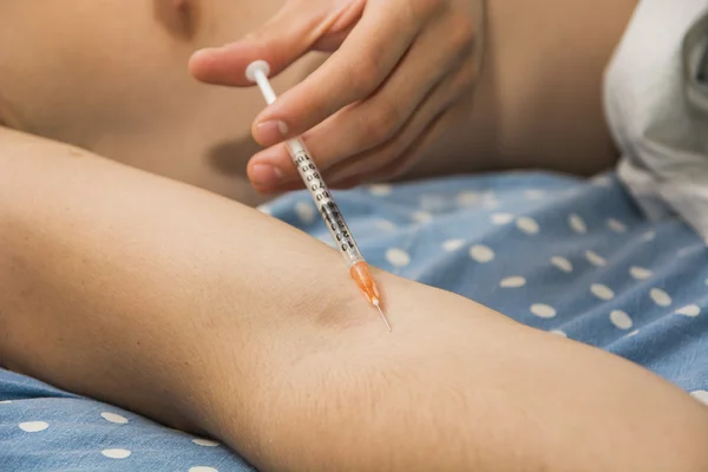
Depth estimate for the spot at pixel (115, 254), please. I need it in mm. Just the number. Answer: 489
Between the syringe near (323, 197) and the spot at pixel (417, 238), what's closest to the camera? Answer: syringe near (323, 197)
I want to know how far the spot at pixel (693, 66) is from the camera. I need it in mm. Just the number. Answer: 641
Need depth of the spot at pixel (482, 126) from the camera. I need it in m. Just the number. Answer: 0.708
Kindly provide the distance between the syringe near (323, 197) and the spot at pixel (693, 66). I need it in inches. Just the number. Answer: 9.7
